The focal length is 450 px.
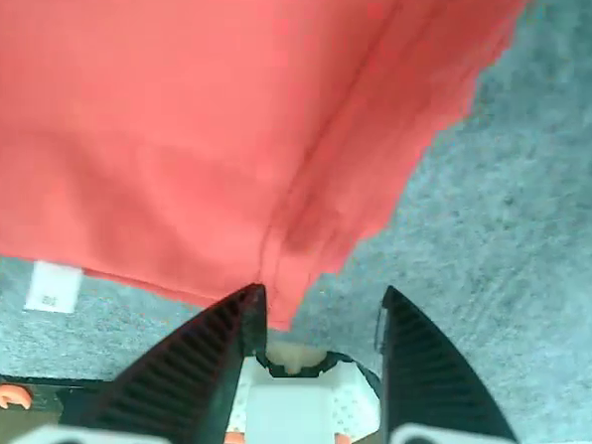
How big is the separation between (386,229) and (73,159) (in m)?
0.124

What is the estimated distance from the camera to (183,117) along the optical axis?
0.152 metres

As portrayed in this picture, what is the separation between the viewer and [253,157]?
16.3cm

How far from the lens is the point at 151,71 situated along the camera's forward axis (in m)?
0.141

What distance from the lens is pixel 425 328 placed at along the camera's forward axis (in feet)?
0.358

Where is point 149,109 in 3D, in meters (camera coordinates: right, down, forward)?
(-0.049, -0.038, 0.150)

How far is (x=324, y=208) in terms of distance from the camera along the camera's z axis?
173 mm

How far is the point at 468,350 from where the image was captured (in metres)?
0.242

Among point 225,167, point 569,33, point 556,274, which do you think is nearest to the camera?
point 569,33

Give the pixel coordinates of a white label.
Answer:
(54, 288)

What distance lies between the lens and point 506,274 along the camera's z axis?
0.203 meters

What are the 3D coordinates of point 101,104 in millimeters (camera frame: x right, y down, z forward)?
(-65, -39, 149)

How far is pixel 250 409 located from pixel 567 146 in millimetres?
189

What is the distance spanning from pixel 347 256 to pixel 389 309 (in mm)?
78

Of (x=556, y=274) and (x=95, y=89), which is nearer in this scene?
(x=95, y=89)

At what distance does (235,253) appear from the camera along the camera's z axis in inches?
7.59

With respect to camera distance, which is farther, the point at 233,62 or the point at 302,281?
the point at 302,281

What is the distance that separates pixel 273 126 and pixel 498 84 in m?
0.073
